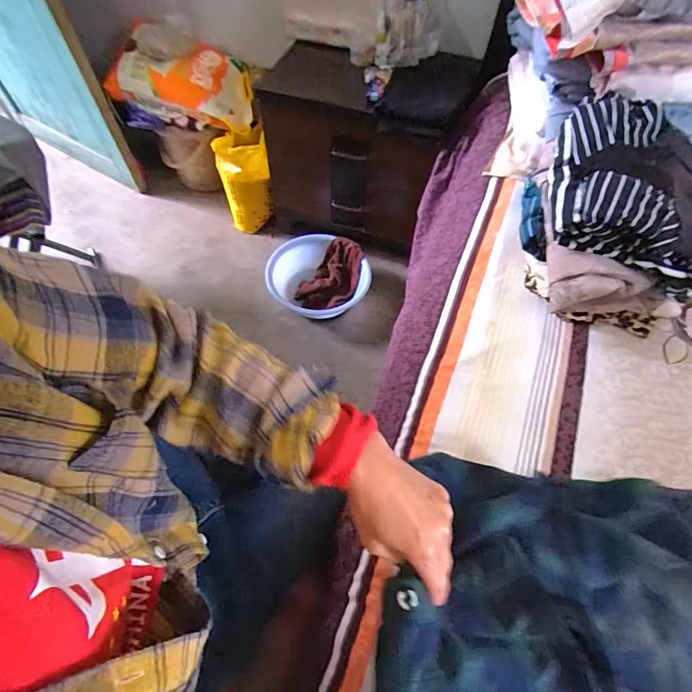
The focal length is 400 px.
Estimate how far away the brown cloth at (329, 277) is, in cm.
137.7
